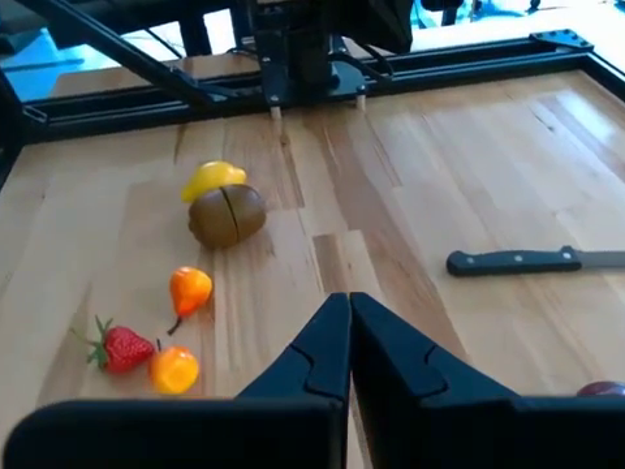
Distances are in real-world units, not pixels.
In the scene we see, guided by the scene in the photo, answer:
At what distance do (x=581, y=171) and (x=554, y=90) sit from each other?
16.4cm

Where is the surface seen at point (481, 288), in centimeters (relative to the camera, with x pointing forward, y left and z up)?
(33.4, -13.5, -4.3)

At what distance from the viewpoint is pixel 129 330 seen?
0.980ft

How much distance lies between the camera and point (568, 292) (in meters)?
0.33

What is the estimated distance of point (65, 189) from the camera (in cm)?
44.4

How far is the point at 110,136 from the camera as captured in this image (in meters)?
0.51

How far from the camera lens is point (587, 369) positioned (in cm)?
28.5

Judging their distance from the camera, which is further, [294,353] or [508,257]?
[508,257]

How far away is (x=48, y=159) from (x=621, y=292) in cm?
58.3

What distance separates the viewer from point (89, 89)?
1.892 ft

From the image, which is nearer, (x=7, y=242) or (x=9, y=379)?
(x=9, y=379)

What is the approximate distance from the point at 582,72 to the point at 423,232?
38.3 cm

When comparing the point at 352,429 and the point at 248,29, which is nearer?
the point at 352,429

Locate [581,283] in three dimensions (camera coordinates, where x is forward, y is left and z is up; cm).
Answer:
(33.2, -21.5, -3.9)

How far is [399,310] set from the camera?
32.4 cm

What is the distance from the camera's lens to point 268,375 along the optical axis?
0.207 ft

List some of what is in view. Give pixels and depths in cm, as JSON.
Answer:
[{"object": "strawberry", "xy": [123, 348], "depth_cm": 28.6}]

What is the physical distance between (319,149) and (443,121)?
0.15 m
